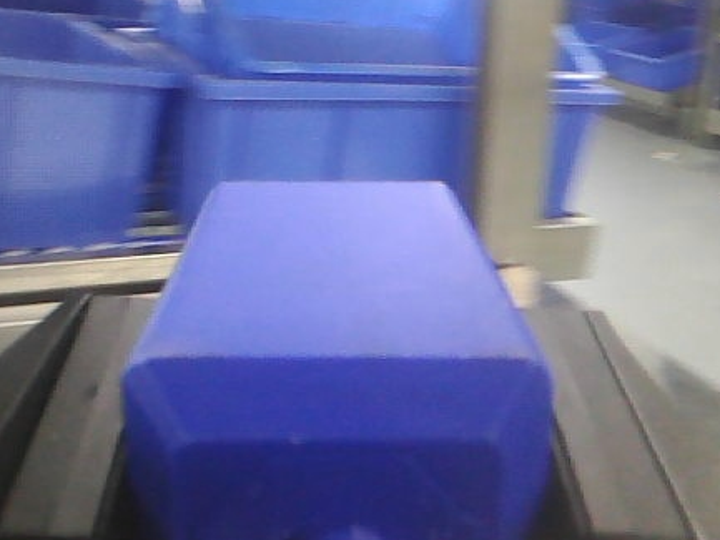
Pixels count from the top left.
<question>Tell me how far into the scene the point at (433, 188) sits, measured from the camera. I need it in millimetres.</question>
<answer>124 mm</answer>
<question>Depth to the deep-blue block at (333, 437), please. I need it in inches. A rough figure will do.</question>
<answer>3 in</answer>
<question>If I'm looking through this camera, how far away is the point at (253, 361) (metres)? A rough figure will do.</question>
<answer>0.08 m</answer>
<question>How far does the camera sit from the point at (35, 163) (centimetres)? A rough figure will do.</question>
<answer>67 cm</answer>
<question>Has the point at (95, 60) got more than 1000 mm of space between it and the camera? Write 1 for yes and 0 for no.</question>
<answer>0</answer>
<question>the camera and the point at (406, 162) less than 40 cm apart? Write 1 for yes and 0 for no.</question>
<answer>0</answer>
